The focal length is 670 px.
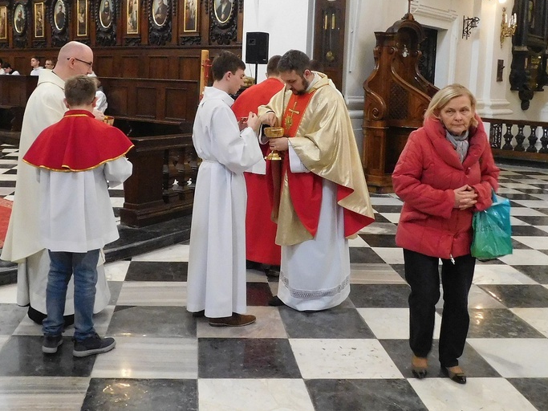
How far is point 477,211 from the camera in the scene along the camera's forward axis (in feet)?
10.0

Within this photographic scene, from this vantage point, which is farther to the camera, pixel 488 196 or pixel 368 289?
pixel 368 289

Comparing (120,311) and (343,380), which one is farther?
(120,311)

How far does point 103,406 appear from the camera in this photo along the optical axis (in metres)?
2.90

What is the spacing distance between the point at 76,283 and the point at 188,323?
2.74 feet

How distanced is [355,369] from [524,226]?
14.9 feet

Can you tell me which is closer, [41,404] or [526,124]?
[41,404]

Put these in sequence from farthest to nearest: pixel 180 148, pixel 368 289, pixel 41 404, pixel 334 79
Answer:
1. pixel 334 79
2. pixel 180 148
3. pixel 368 289
4. pixel 41 404

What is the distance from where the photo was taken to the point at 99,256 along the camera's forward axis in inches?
139

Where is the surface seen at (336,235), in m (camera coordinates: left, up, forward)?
(-0.40, -0.19, 4.32)

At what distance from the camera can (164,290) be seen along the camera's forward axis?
4589mm

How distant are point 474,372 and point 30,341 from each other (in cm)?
234

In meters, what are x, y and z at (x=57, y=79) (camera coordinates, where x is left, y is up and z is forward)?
(1.17, 0.68, 3.63)

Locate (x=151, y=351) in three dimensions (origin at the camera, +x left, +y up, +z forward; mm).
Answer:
(647, -767, 3535)

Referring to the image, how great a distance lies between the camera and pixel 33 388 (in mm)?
3056

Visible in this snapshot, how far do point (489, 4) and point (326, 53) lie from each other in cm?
520

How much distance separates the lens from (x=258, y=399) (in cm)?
303

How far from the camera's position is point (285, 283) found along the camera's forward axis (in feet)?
14.3

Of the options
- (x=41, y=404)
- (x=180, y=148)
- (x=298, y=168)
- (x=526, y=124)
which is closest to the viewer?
(x=41, y=404)

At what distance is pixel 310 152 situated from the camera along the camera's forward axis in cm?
406

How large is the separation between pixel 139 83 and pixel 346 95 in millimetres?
4704

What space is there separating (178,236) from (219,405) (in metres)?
3.09

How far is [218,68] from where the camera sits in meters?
3.76
